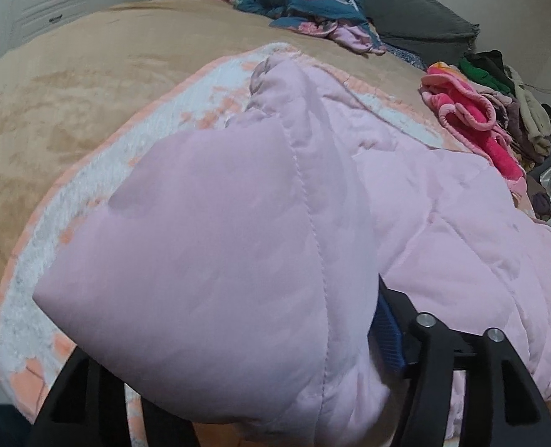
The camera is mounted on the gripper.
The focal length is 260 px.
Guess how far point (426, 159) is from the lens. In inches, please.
~6.9 in

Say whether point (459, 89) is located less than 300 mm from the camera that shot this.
no

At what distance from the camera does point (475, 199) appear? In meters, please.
~0.146 m

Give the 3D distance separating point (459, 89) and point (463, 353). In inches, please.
~35.8 in

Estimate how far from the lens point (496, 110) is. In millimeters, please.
~1086 mm

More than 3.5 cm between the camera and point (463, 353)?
yes

